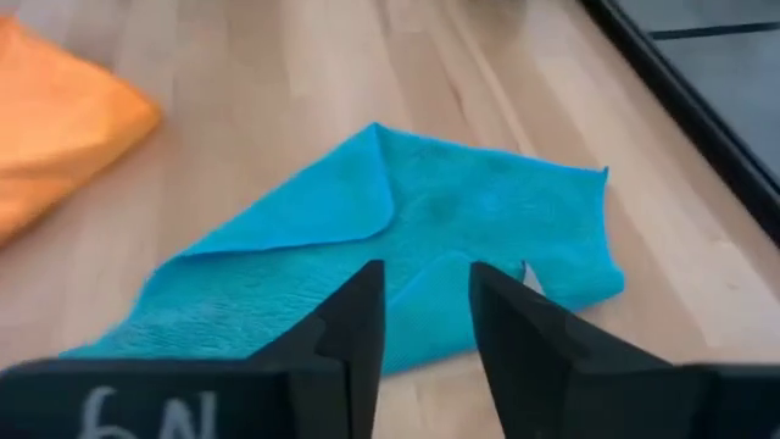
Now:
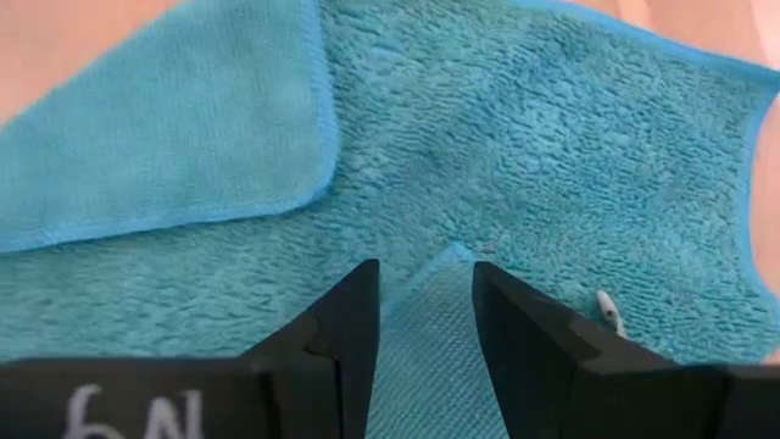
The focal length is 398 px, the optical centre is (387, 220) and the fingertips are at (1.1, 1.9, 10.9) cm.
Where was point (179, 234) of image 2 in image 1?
[321, 247]
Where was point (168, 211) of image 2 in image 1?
[314, 237]
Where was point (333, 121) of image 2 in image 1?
[390, 199]
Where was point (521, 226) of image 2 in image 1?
[484, 243]
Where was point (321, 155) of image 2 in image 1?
[384, 213]
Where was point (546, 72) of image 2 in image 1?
[487, 178]
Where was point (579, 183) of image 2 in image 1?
[511, 225]
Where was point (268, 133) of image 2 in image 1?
[360, 205]
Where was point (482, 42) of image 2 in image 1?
[454, 167]
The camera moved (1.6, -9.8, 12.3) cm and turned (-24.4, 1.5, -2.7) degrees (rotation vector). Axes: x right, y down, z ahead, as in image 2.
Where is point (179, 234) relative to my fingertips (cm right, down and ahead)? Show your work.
Match in image 1: (321, 247)
Lens distortion: small
Without the rotation = (321, 247) rotated by (24.4, -1.5, 2.7) degrees = (308, 67)
Disparity in y = 67 - 234 = -167 px
Pixels from centre = 67 - 220 = -153 px
Depth = (focal length * move down - pixels from centre * move ahead) / disparity = (398 * (-9.8) - (-153) * 12.3) / (-167) = (-3900.4 - (-1881.9)) / (-167) = -2018.5 / (-167) = 12.1 cm
Right of the camera = (x - centre x) * depth / focal length = (179 - 387) * 12.1 / 398 = -6.3 cm
Down from the camera = (y - centre y) * depth / focal length = (234 - 220) * 12.1 / 398 = 0.4 cm
From the fingertips = (right, down, depth) - fingertips = (-6.3, 0.4, 12.1) - (1.1, 1.9, 10.9) = (-7.4, -1.5, 1.2) cm
Between the fingers? no
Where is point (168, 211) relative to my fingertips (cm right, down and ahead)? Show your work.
Match in image 1: (314, 237)
Lens distortion: small
Without the rotation = (314, 237) rotated by (24.4, -1.5, 2.7) degrees = (300, 55)
Disparity in y = 55 - 211 = -156 px
Pixels from centre = 55 - 220 = -165 px
Depth = (focal length * move down - pixels from centre * move ahead) / disparity = (398 * (-9.8) - (-165) * 12.3) / (-156) = (-3900.4 - (-2029.5)) / (-156) = -1870.9 / (-156) = 12.0 cm
Right of the camera = (x - centre x) * depth / focal length = (168 - 387) * 12.0 / 398 = -6.6 cm
Down from the camera = (y - centre y) * depth / focal length = (211 - 220) * 12.0 / 398 = -0.3 cm
From the fingertips = (right, down, depth) - fingertips = (-6.6, -0.3, 12.0) - (1.1, 1.9, 10.9) = (-7.7, -2.2, 1.1) cm
Between the fingers? no
